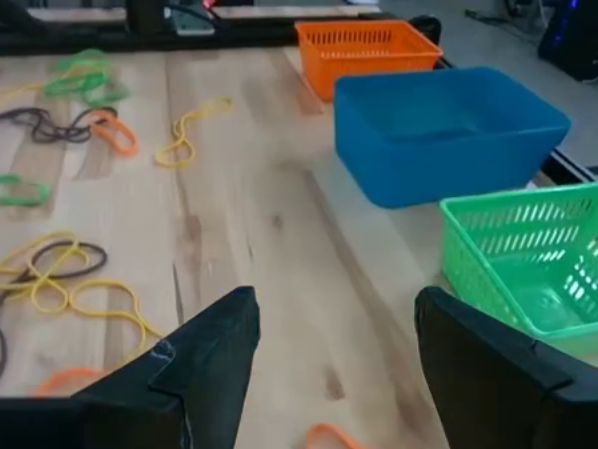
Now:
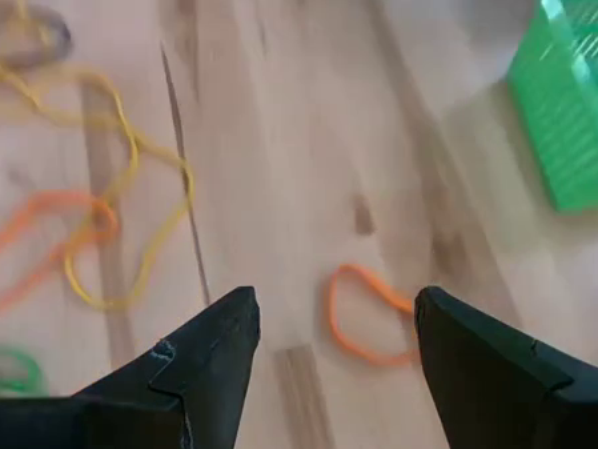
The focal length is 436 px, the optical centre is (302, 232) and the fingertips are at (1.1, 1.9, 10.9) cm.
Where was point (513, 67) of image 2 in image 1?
[442, 263]
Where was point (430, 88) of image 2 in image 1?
[381, 282]
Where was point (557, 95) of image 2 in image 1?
[472, 274]
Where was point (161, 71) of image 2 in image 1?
[171, 278]
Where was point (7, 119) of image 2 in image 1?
[46, 315]
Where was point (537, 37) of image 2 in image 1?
[449, 238]
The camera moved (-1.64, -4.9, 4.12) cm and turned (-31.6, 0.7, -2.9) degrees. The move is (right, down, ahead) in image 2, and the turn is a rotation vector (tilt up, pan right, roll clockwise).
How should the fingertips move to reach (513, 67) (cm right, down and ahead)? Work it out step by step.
Same point in image 1: (442, 263)
Lens distortion: small
With the camera's turn undone = (442, 263) rotated by (31.6, -0.7, 2.9) degrees = (457, 14)
Disparity in x = 457 - 513 = -56 px
Pixels from centre = 457 - 302 = 155 px
Depth = (focal length · move right - pixels from centre · move ahead) / disparity = (436 · (-1.64) - 155 · 4.12) / (-56) = (-715.04 - 638.6) / (-56) = -1353.64 / (-56) = 24.2 cm
Right of the camera ≈ 11.8 cm
Down from the camera ≈ -9.2 cm
From the fingertips = (right, down, depth) - fingertips = (11.8, -9.2, 24.2) - (1.1, 1.9, 10.9) = (10.7, -11.1, 13.3) cm
Between the fingers? no
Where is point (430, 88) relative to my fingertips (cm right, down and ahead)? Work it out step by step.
Same point in image 1: (381, 282)
Lens distortion: small
With the camera's turn undone = (381, 282) rotated by (31.6, -0.7, 2.9) degrees = (386, 33)
Disparity in y = 33 - 88 = -55 px
Pixels from centre = 33 - 232 = -199 px
Depth = (focal length · move down - pixels from centre · move ahead) / disparity = (436 · (-4.9) - (-199) · 4.12) / (-55) = (-2136.4 - (-819.88)) / (-55) = -1316.52 / (-55) = 23.9 cm
Right of the camera = (x - centre x) · depth / focal length = (430 - 302) · 23.9 / 436 = 7.0 cm
Down from the camera = (y - centre y) · depth / focal length = (88 - 232) · 23.9 / 436 = -7.9 cm
From the fingertips = (right, down, depth) - fingertips = (7.0, -7.9, 23.9) - (1.1, 1.9, 10.9) = (5.9, -9.8, 13.0) cm
Between the fingers? no
